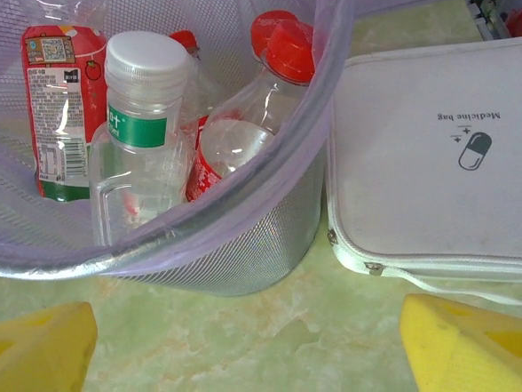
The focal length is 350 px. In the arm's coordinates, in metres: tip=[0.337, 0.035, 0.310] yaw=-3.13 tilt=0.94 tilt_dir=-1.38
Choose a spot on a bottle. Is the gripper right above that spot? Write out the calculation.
Bottle: pixel (140, 156)
Where the gripper would land: (319, 346)
Gap right in the image ≈ -0.072 m
Gap up in the image ≈ 0.092 m
Image right, in the arm's axes = (cos(yaw), sin(yaw)) = (cos(-3.13), sin(-3.13)) = (-1.000, -0.012)
Image up, in the arm's axes = (-sin(yaw), cos(yaw)) = (0.012, -1.000)
Move = gap right · image right + gap up · image up = -0.072 · (-1.000, -0.012) + 0.092 · (0.012, -1.000) = (0.073, -0.091) m
Target = tip + move = (0.337, 0.035) + (0.073, -0.091) = (0.410, -0.056) m
Distance to move = √(0.073² + (-0.091)²) = 0.117 m
Lined up (within 0.02 m)? 0.117 ≥ 0.02, so no
